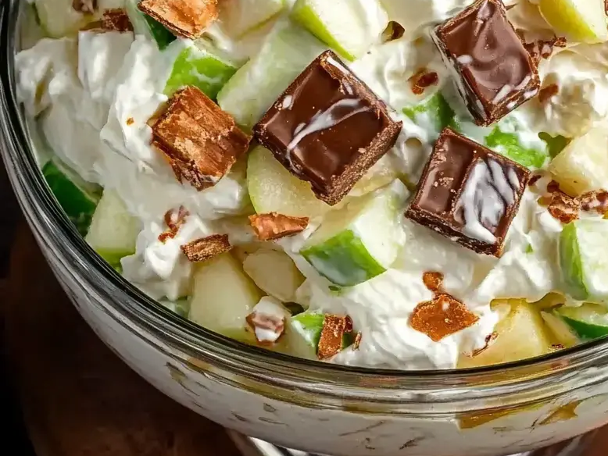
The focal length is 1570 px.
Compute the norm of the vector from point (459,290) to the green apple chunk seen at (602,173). Around 47 millimeters
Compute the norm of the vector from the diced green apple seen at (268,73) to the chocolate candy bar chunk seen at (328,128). Around 25 millimeters
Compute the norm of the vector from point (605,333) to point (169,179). Around 116 millimeters
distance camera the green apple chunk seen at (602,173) Around 394 millimeters
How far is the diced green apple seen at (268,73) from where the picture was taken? Around 402 millimeters
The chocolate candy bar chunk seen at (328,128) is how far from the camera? Around 388 millimeters
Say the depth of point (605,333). Around 388 millimeters
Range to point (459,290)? Around 389 millimeters
